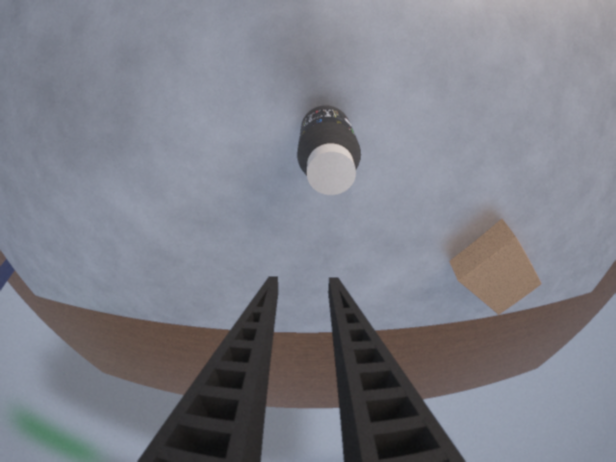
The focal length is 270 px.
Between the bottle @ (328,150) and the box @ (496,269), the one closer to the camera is the bottle.
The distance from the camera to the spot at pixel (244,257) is three hundred thirty-eight millimetres.
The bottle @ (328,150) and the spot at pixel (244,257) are two hundred twenty-four millimetres apart.
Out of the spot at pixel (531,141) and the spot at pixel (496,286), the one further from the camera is the spot at pixel (496,286).
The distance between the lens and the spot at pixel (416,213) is two hundred eighty-seven millimetres.
